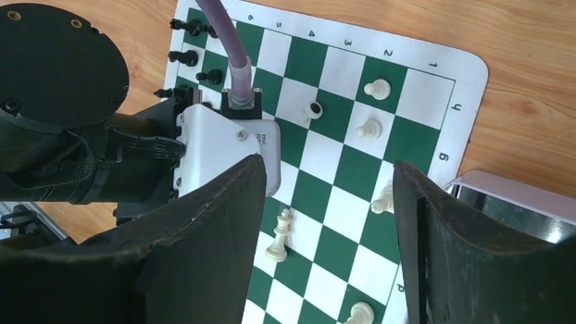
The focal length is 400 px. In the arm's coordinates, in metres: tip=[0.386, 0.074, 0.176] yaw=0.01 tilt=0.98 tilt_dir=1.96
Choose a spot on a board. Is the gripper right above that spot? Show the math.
Board: pixel (319, 57)
Where the gripper would land: (443, 143)
Gap right in the image: about -0.105 m
Gap up in the image: about 0.071 m
Image right, in the arm's axes = (cos(yaw), sin(yaw)) = (cos(0.01), sin(0.01)) = (1.000, 0.010)
Image up, in the arm's axes = (-sin(yaw), cos(yaw)) = (-0.010, 1.000)
Move = gap right * image right + gap up * image up = -0.105 * (1.000, 0.010) + 0.071 * (-0.010, 1.000) = (-0.106, 0.070) m
New position = tip + move = (0.386, 0.074) + (-0.106, 0.070) = (0.280, 0.144) m
Length of the move = sqrt((-0.106)^2 + 0.070^2) = 0.127 m
Lined up (within 0.02 m)? 0.127 >= 0.02, so no
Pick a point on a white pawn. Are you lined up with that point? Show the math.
White pawn: pixel (274, 252)
Where the gripper would land: (443, 143)
Gap right in the image: about -0.149 m
Gap up in the image: about -0.100 m
Image right, in the arm's axes = (cos(yaw), sin(yaw)) = (cos(0.01), sin(0.01)) = (1.000, 0.010)
Image up, in the arm's axes = (-sin(yaw), cos(yaw)) = (-0.010, 1.000)
Move = gap right * image right + gap up * image up = -0.149 * (1.000, 0.010) + (-0.100) * (-0.010, 1.000) = (-0.148, -0.101) m
New position = tip + move = (0.386, 0.074) + (-0.148, -0.101) = (0.238, -0.027) m
Length of the move = sqrt((-0.148)^2 + (-0.101)^2) = 0.179 m
Lined up (within 0.02 m)? 0.179 >= 0.02, so no
